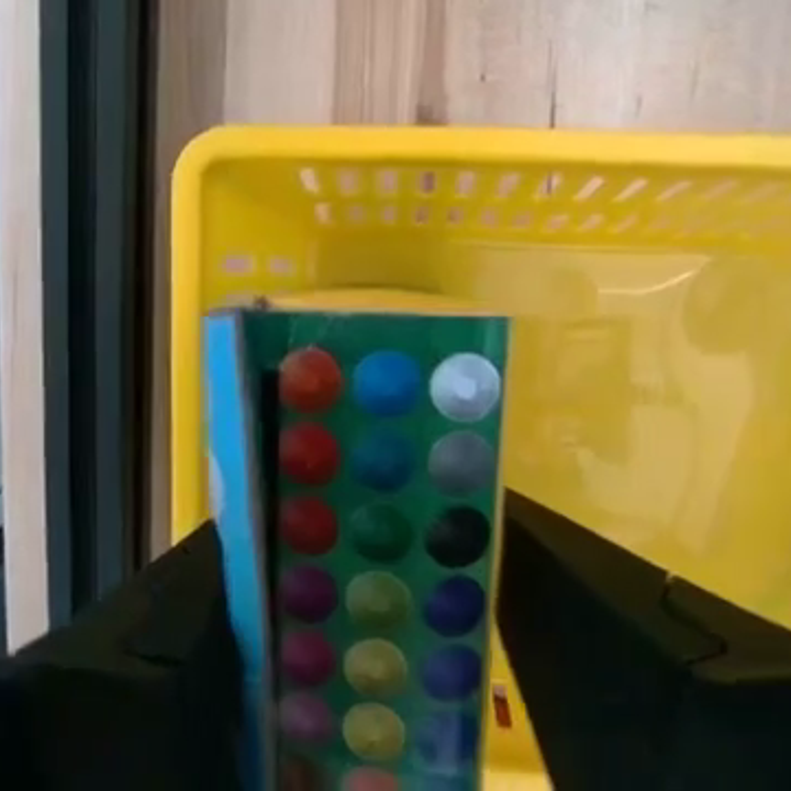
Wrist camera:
lateral correction for the yellow basket seen at (756, 293): right
the yellow basket seen at (756, 293) distance from lens: 16.2 cm
